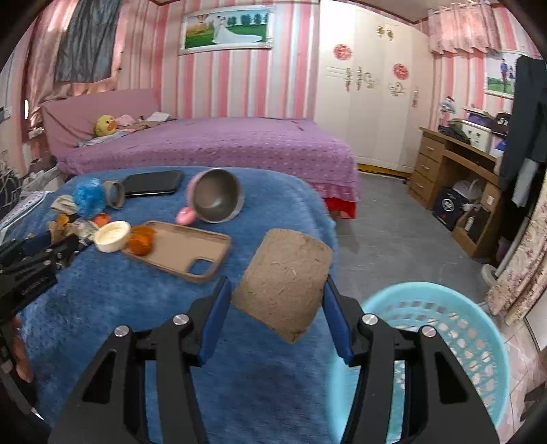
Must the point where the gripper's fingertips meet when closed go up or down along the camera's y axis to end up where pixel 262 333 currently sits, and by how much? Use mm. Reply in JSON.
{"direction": "down", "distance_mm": 56}

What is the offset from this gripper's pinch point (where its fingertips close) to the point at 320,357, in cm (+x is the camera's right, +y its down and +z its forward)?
(3.8, 7.5, 1.9)

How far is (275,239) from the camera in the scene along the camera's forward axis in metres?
0.13

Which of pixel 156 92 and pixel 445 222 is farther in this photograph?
pixel 156 92

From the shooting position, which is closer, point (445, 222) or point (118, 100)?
point (445, 222)

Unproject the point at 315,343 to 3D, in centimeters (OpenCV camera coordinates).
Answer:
(3.6, 10.4, 15.9)

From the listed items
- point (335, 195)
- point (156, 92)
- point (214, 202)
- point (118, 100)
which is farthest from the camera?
point (156, 92)

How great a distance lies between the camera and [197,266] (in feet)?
0.73

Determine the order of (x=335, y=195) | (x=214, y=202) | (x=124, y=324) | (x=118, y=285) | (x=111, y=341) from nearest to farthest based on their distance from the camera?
(x=111, y=341) < (x=124, y=324) < (x=118, y=285) < (x=214, y=202) < (x=335, y=195)

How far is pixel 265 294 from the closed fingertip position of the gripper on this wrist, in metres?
0.02

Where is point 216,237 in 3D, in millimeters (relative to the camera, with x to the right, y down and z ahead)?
(-72, 17, 260)

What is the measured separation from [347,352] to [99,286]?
25.8 cm

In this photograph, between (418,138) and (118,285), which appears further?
(418,138)

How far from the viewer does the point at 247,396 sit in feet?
0.37

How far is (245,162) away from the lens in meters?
0.97

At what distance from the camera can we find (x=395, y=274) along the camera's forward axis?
90.6 cm

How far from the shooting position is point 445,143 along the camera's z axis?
49.61 inches

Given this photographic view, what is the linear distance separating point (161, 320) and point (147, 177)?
0.35 m

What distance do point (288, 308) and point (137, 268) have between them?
204mm

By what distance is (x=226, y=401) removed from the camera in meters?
0.11

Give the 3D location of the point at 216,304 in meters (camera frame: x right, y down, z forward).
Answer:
(-0.026, 0.036, 0.088)

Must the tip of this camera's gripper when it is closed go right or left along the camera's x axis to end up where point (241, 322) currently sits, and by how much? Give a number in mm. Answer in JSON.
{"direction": "left", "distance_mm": 30}

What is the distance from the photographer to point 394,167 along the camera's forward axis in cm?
228.1

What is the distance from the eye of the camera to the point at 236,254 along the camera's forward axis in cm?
24.4

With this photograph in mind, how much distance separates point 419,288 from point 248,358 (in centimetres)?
21.2

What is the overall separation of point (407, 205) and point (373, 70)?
61.76 inches

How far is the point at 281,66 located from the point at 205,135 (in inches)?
79.90
